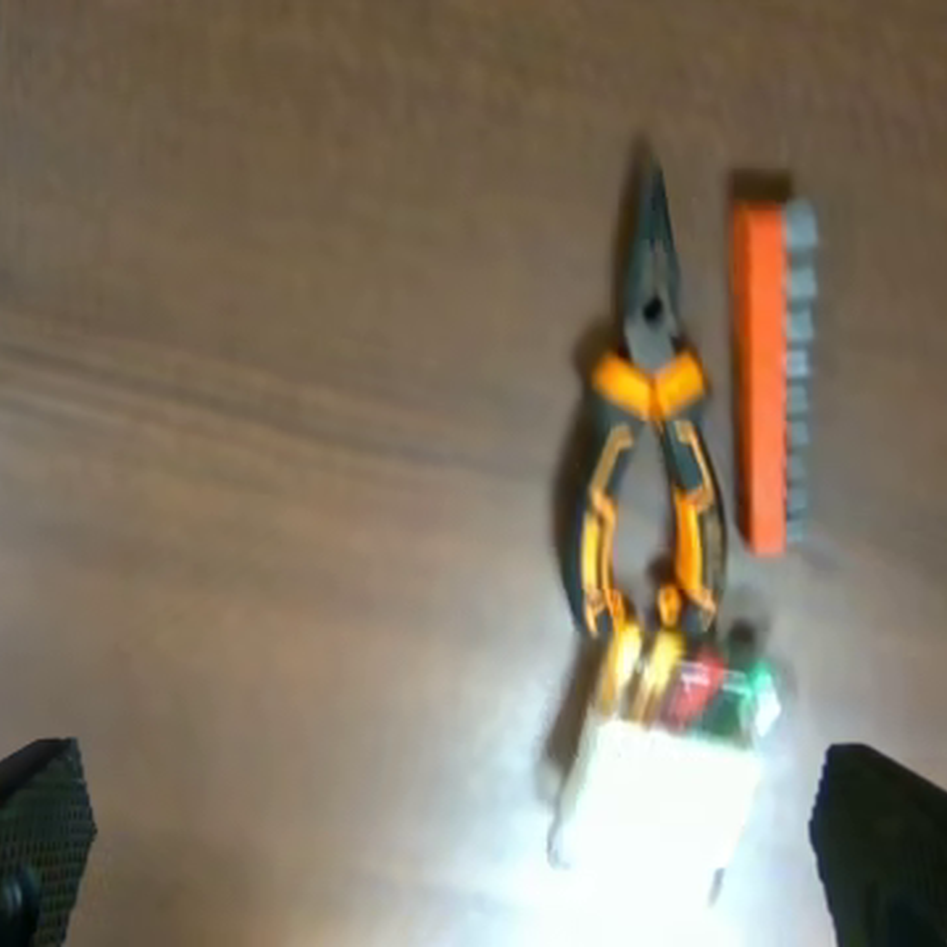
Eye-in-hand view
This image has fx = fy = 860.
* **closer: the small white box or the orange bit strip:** the orange bit strip
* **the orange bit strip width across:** 0.025 metres
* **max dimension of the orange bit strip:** 0.131 metres
